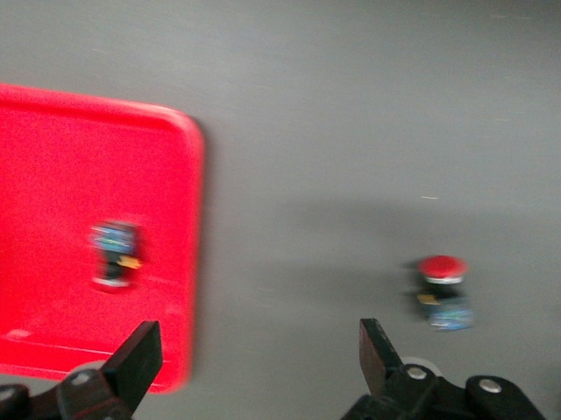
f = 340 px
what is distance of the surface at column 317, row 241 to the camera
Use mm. Maybe 381 mm.
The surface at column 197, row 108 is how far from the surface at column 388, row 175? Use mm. Around 211 mm, point to point.
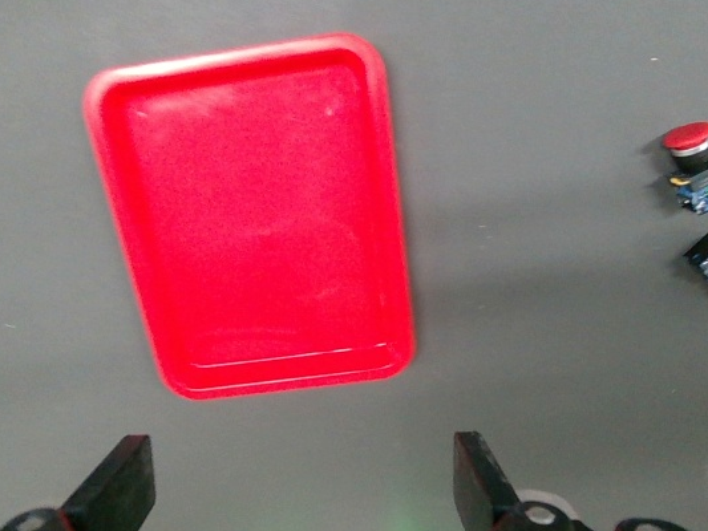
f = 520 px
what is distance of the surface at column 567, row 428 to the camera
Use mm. Maybe 590 mm.
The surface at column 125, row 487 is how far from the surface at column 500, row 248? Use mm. Around 449 mm, point to point.
